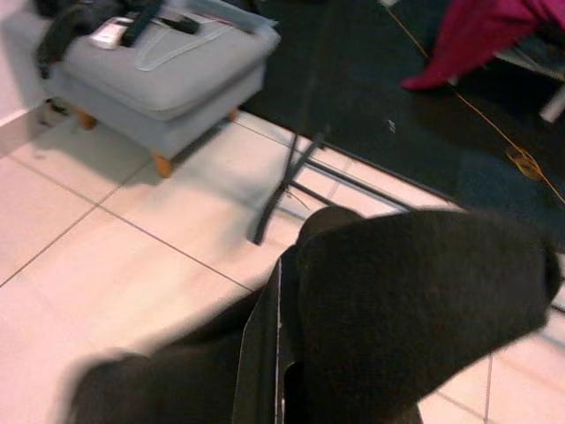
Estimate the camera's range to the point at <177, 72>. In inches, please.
Around 32.9 in.
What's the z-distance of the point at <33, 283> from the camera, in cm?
82.7 cm, roughly.
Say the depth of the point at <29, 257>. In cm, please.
I'd say 86.5 cm.
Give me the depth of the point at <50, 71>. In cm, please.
About 93.6 cm.
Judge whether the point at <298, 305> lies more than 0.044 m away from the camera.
yep
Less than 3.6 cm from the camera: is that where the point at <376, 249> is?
nope
